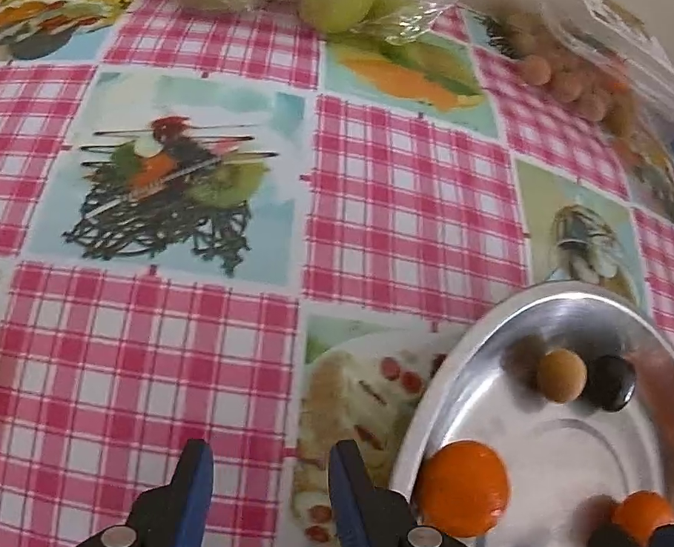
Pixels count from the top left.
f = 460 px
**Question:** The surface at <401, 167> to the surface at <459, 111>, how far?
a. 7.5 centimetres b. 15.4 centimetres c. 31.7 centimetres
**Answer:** a

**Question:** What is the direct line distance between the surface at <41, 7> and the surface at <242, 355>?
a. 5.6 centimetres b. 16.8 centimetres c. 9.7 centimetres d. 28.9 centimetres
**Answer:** d

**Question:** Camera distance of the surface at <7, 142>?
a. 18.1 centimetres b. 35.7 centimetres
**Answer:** a

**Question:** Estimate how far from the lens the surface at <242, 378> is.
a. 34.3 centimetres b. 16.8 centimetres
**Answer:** b

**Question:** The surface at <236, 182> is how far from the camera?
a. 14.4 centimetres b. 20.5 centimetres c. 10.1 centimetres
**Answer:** b

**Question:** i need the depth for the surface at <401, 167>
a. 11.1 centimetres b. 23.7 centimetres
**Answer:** b

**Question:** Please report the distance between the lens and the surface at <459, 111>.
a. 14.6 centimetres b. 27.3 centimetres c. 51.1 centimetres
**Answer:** b

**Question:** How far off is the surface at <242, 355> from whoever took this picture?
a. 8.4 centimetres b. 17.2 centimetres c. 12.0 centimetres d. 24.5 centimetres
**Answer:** b

